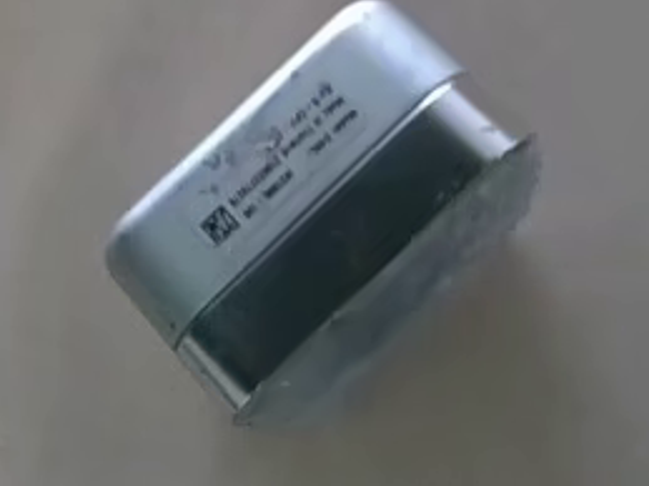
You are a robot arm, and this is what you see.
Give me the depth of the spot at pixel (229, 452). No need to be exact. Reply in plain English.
0.13 metres from the camera.
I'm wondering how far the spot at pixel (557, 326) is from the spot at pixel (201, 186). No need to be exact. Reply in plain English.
I'd say 0.05 metres.
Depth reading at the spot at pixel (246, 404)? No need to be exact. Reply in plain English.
It's roughly 0.11 metres from the lens.
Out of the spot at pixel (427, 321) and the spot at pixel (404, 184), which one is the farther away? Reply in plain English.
The farther one is the spot at pixel (427, 321).
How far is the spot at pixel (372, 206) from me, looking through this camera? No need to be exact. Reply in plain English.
0.11 metres or so.
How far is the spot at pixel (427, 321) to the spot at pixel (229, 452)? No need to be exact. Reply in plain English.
Close to 0.03 metres.
